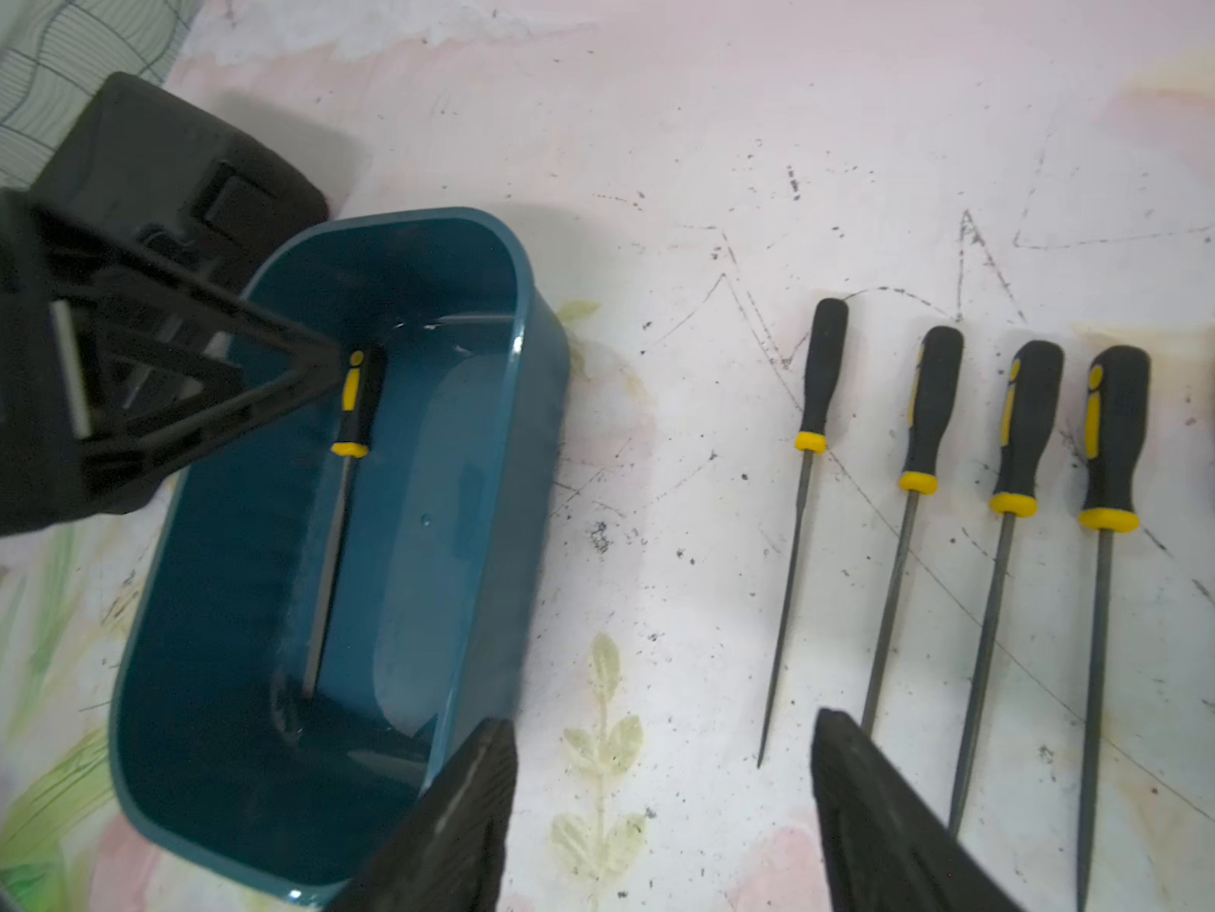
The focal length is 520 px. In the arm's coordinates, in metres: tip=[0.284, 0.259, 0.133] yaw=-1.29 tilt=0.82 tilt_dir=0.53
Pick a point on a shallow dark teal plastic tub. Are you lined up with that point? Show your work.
Shallow dark teal plastic tub: at (265, 782)
Going straight down, the gripper lands at: (737, 688)
Error right in the picture ~ -0.205 m
Error up in the picture ~ -0.041 m
Picture right, in the arm's axes = (cos(yaw), sin(yaw)) = (cos(-1.29), sin(-1.29)) = (0.277, -0.961)
Picture up, in the arm's axes = (-sin(yaw), cos(yaw)) = (0.961, 0.277)
Move = error right * picture right + error up * picture up = -0.205 * (0.277, -0.961) + (-0.041) * (0.961, 0.277) = (-0.096, 0.186) m
Target = tip + move = (0.284, 0.259) + (-0.096, 0.186) = (0.188, 0.445) m
Distance to move = sqrt((-0.096)**2 + 0.186**2) = 0.209 m
Lined up (within 0.02 m)? 0.209 >= 0.02, so no
